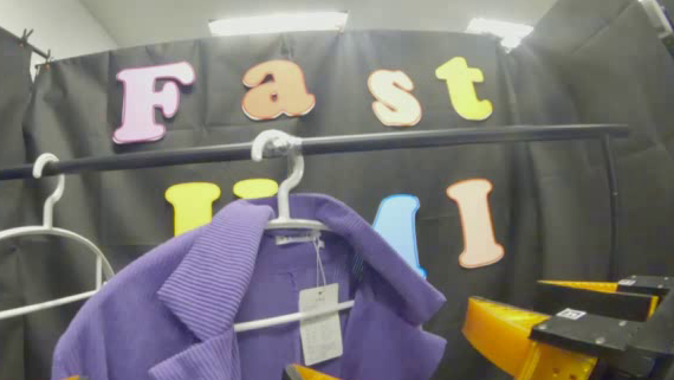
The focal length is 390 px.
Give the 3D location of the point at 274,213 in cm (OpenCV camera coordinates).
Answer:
(-6.0, 2.6, 36.5)

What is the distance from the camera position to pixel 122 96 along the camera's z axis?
3.762 ft

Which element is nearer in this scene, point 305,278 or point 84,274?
point 305,278

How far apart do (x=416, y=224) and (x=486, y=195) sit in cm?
25.4

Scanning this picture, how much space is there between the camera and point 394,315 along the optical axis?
1.319 feet

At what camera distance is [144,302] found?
0.812 ft

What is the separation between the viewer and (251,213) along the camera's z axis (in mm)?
314

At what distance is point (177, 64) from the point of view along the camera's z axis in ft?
3.906

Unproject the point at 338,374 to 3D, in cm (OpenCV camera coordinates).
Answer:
(2.3, 23.8, 39.9)

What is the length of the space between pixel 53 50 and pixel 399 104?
1.504 meters

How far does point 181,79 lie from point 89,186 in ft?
1.743

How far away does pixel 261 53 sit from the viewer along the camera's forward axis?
122.9 cm

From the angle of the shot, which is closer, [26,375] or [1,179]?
[1,179]

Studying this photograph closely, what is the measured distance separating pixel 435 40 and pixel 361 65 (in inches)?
13.31

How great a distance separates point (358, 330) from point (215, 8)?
294.0 cm

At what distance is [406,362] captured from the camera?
39.2cm

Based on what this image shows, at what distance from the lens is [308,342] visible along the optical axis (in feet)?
1.222

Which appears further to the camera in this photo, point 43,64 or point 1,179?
point 43,64

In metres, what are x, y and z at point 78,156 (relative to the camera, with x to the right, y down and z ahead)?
(-0.856, -0.130, 1.047)

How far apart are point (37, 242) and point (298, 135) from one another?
931 mm

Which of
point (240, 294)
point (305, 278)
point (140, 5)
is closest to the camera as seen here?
point (240, 294)

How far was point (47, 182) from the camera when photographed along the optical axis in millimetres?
954

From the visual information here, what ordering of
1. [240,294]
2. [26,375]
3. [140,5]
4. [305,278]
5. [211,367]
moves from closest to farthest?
[211,367], [240,294], [305,278], [26,375], [140,5]
